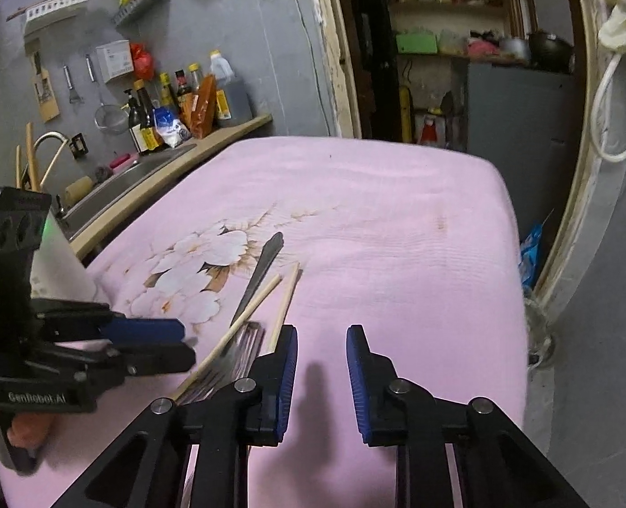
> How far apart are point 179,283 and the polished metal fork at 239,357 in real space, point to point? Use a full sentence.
Measured in 3D, the distance from point 179,283 to the polished metal fork at 239,357 is 10.4 cm.
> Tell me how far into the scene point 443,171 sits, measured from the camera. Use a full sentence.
The depth of point 443,171 is 29.4 cm.
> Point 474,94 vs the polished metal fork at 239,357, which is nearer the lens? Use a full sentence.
Between point 474,94 and the polished metal fork at 239,357, the one that comes first in depth is the polished metal fork at 239,357.
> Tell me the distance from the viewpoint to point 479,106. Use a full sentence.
Point 479,106 lies at roughly 75.5 cm from the camera.
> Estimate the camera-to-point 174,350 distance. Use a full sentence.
The z-distance from the camera to point 174,350 is 13.3 cm.
